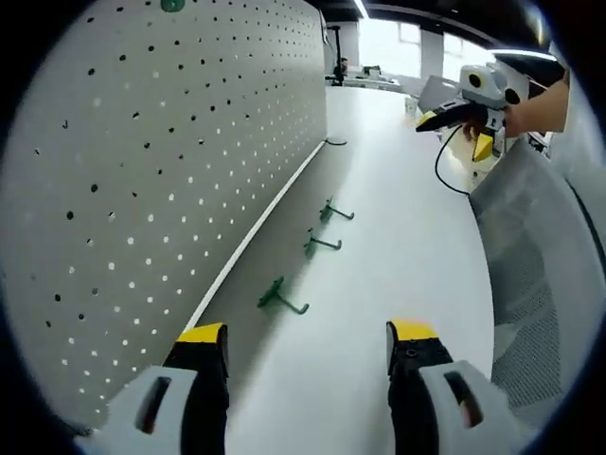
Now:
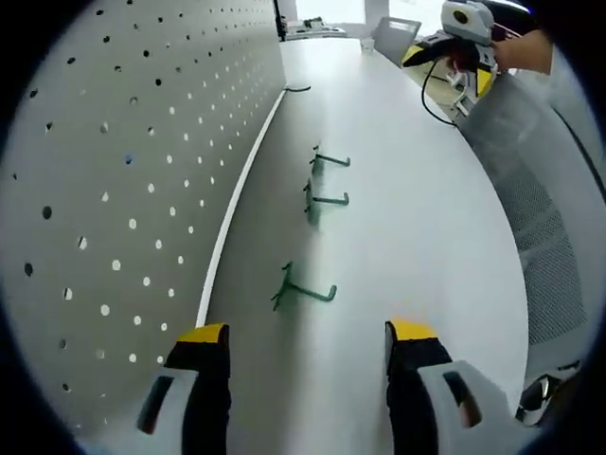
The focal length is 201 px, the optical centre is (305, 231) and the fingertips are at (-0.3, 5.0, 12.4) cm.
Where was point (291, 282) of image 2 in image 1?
[278, 292]
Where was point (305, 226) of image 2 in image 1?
[301, 257]
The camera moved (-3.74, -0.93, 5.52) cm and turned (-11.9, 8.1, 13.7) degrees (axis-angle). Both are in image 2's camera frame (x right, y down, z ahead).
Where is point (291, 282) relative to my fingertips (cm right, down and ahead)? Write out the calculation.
In image 1: (278, 292)
Lens distortion: small
With the camera's turn undone = (278, 292) rotated by (11.9, -8.1, -13.7) degrees = (261, 258)
Parallax in x = 261 - 291 = -30 px
Pixels from centre = 261 - 305 = -44 px
Depth = (focal length × move right - pixels from centre × move ahead) / parallax = (201 × (-3.74) - (-44) × 5.52) / (-30) = (-751.74 - (-242.88)) / (-30) = -508.86 / (-30) = 17.0 cm
Right of the camera ≈ -1.2 cm
Down from the camera ≈ 4.5 cm
From the fingertips = (right, down, depth) - fingertips = (-1.2, 4.5, 17.0) - (-0.3, 5.0, 12.4) = (-0.9, -0.5, 4.6) cm
Between the fingers? no
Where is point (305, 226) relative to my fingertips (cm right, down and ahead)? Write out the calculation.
In image 1: (301, 257)
Lens distortion: small
With the camera's turn undone = (301, 257) rotated by (11.9, -8.1, -13.7) degrees = (274, 219)
Parallax in x = 274 - 305 = -31 px
Pixels from centre = 274 - 305 = -31 px
Depth = (focal length × move right - pixels from centre × move ahead) / parallax = (201 × (-3.74) - (-31) × 5.52) / (-31) = (-751.74 - (-171.12)) / (-31) = -580.62 / (-31) = 18.7 cm
Right of the camera = (x - centre x) × depth / focal length = (305 - 305) × 18.7 / 201 = 0.0 cm
Down from the camera = (y - centre y) × depth / focal length = (226 - 231) × 18.7 / 201 = -0.5 cm
From the fingertips = (right, down, depth) - fingertips = (0.0, -0.5, 18.7) - (-0.3, 5.0, 12.4) = (0.3, -5.5, 6.3) cm
Between the fingers? no
